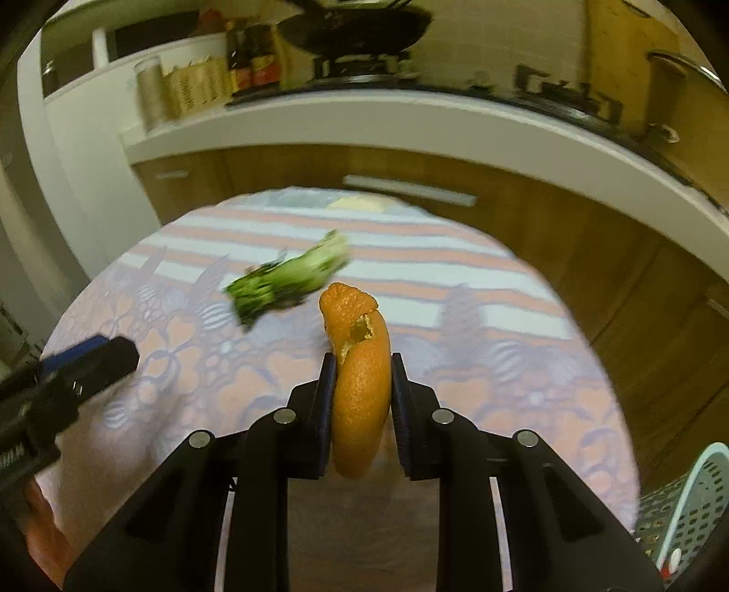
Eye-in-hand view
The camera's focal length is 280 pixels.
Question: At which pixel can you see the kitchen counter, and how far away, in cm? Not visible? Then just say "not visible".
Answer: <365, 123>, 23.8 cm

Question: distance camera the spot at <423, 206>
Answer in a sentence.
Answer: That's 29.1 cm.

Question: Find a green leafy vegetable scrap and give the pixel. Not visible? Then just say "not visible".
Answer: <287, 283>

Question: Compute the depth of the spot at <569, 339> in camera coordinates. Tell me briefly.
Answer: 15.7 cm from the camera.

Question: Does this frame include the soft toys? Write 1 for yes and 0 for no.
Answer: 0

